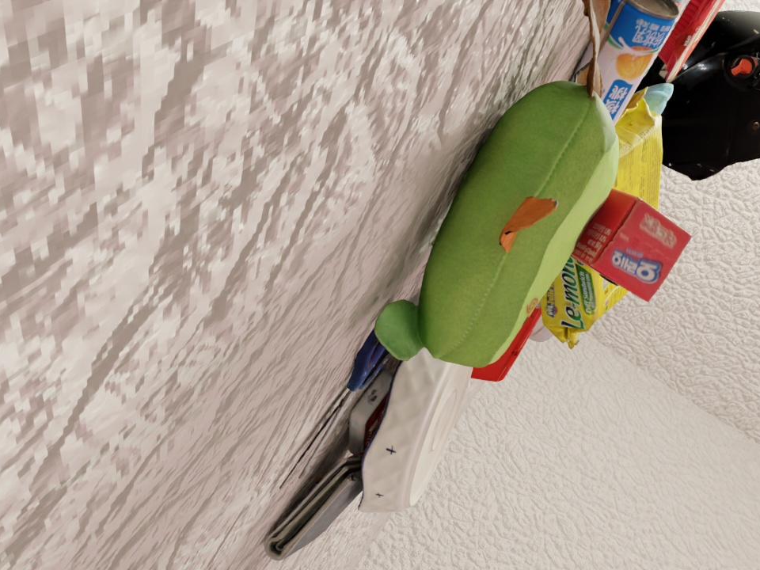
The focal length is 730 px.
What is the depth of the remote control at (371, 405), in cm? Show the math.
Edges: (392, 366), (350, 452)
True size across the view: about 9.0 cm
Size in pixels = sqrt((392 - 350)^2 + (452 - 366)^2) = 96 px
Distance from the camera = focal length * true size / size in pixels = 730 * 9.0 / 96 = 68.4 cm
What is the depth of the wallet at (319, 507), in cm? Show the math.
Edges: (361, 457), (269, 556)
True size across the view: about 12.5 cm
Size in pixels = sqrt((361 - 269)^2 + (556 - 457)^2) = 135 px
Distance from the camera = focal length * true size / size in pixels = 730 * 12.5 / 135 = 67.6 cm
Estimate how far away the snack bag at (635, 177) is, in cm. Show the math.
Edges: (672, 86), (564, 343)
True size across the view: about 29.3 cm
Size in pixels = sqrt((672 - 564)^2 + (343 - 86)^2) = 279 px
Distance from the camera = focal length * true size / size in pixels = 730 * 29.3 / 279 = 76.7 cm
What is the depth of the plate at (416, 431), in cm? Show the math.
Edges: (426, 350), (362, 511)
True size across the view: about 16.5 cm
Size in pixels = sqrt((426 - 362)^2 + (511 - 350)^2) = 173 px
Distance from the camera = focal length * true size / size in pixels = 730 * 16.5 / 173 = 69.6 cm
